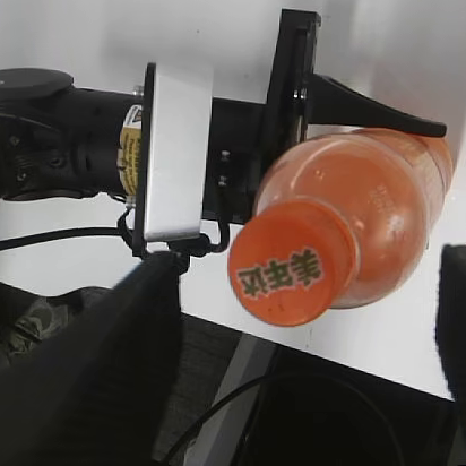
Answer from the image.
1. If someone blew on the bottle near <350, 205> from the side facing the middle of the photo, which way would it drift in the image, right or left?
right
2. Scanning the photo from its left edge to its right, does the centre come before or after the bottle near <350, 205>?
before
